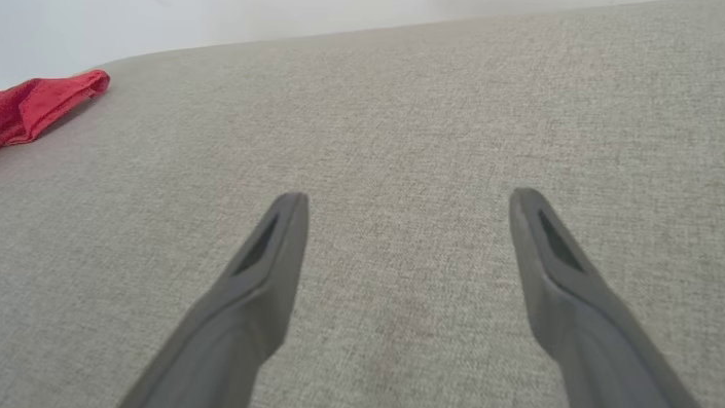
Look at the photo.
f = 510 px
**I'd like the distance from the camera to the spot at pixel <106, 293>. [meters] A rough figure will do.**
0.21 meters from the camera.

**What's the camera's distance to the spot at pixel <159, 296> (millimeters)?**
195 millimeters or so.

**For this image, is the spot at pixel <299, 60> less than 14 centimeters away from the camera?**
No

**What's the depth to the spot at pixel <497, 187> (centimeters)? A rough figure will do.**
The camera is 17 centimeters from the spot at pixel <497, 187>.

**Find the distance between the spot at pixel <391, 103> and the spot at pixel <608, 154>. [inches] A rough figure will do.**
Somewhere around 5 inches.

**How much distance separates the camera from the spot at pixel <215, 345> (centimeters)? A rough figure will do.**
The camera is 8 centimeters from the spot at pixel <215, 345>.

